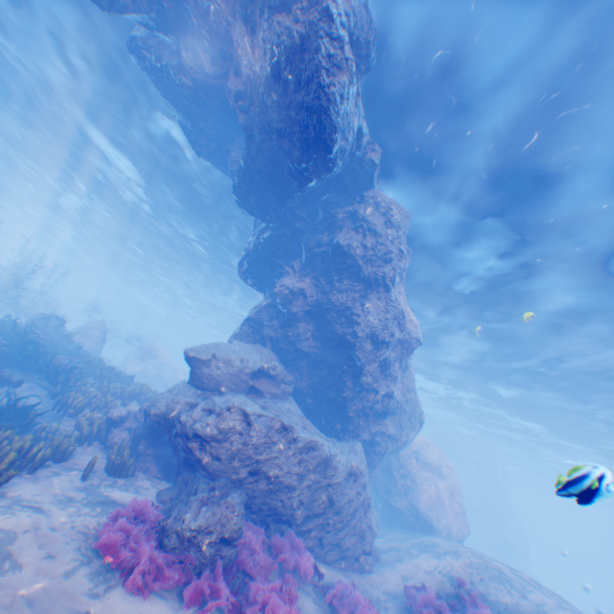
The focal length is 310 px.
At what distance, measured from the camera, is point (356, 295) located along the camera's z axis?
1150 centimetres

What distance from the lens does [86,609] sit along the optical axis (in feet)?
14.8

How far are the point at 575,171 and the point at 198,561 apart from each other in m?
13.7

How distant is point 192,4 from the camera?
7.35 meters

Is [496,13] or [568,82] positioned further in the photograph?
[568,82]

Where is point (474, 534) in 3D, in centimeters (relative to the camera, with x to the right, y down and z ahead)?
(1926, 2621, 3531)

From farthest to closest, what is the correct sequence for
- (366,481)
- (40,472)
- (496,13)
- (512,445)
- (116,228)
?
1. (512,445)
2. (116,228)
3. (366,481)
4. (40,472)
5. (496,13)

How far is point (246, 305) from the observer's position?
33219 mm

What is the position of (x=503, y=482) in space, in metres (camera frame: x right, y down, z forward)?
(24.68, 22.03, 38.62)

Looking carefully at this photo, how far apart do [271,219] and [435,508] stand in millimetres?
16959

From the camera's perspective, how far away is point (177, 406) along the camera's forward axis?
893cm

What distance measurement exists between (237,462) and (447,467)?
16661mm

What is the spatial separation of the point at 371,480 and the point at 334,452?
7.52m

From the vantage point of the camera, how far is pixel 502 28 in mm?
7016

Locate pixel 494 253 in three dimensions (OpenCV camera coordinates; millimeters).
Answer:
(7847, -2228, 12844)

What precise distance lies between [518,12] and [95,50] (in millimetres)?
14609

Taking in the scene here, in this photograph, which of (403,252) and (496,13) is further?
(403,252)

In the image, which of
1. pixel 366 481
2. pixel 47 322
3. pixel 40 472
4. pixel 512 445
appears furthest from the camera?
pixel 512 445

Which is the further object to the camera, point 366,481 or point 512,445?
point 512,445

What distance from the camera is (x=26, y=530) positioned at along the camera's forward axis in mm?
5133

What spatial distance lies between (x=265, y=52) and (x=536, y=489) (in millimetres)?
80904

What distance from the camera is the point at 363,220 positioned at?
11359 mm

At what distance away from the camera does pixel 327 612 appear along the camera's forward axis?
24.0 feet
